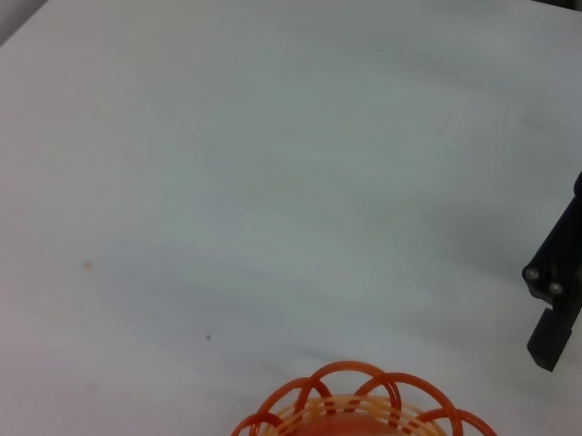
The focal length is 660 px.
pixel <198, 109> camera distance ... 44.8 cm.
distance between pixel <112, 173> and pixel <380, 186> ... 16.4 cm.
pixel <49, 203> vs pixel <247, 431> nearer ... Pixel <247, 431>.
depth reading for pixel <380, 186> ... 41.5 cm.
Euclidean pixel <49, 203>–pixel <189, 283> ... 9.9 cm.
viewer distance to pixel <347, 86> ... 48.1 cm.
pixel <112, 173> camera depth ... 39.9 cm.
